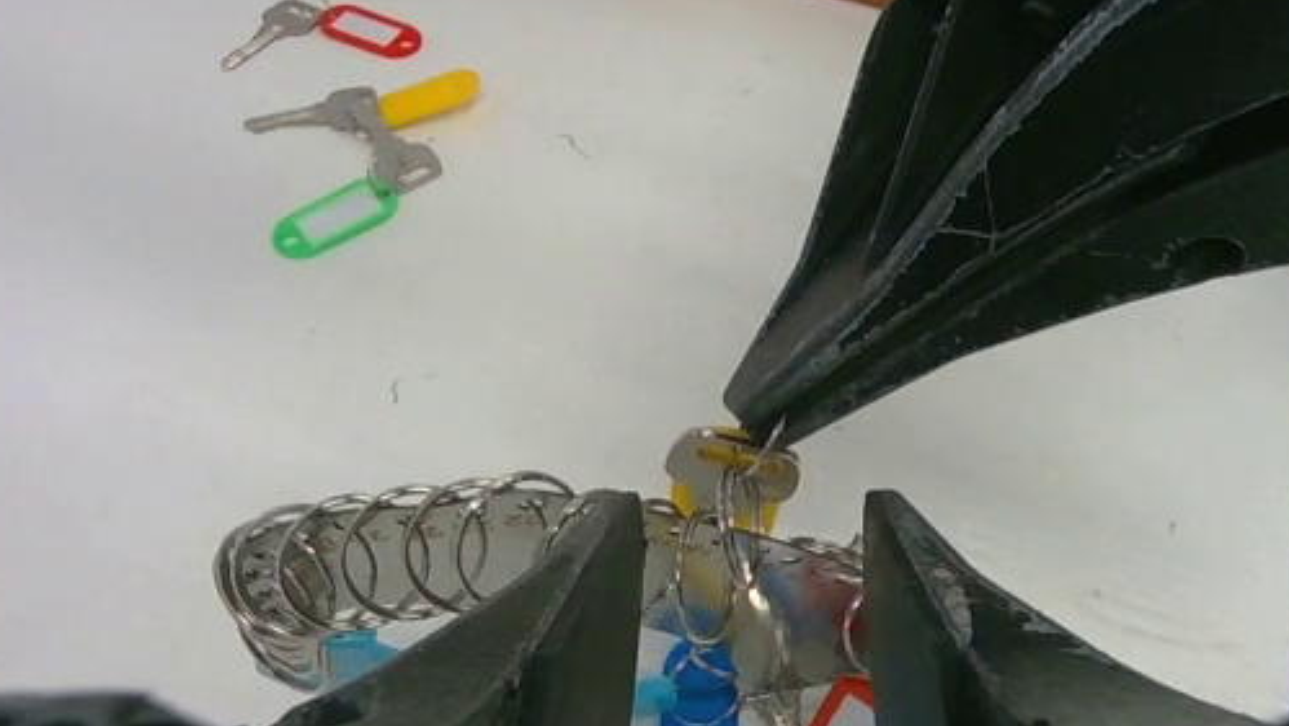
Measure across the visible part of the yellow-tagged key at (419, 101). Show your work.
Physical size ≈ 4.1 cm
Endpoints: (384, 113), (479, 81)
Apparent size = √((479 - 384)² + (113 - 81)²) = 100 px
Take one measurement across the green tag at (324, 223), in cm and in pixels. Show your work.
Physical size ≈ 4.6 cm
Endpoints: (278, 247), (391, 190)
Apparent size = √((391 - 278)² + (247 - 190)²) = 127 px
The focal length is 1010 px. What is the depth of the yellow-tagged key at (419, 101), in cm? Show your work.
Depth = focal length × physical size / apparent size = 1010 × 4.1 / 100 = 41.4 cm
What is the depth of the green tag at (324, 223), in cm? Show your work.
Depth = focal length × physical size / apparent size = 1010 × 4.6 / 127 = 36.6 cm
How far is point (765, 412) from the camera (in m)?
0.165
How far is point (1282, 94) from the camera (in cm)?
10.6
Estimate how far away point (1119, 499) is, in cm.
34.1
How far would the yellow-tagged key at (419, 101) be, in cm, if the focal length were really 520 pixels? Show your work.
Depth = focal length × physical size / apparent size = 520 × 4.1 / 100 = 21.3 cm
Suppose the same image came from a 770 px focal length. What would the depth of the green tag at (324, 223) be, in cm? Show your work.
Depth = focal length × physical size / apparent size = 770 × 4.6 / 127 = 27.9 cm
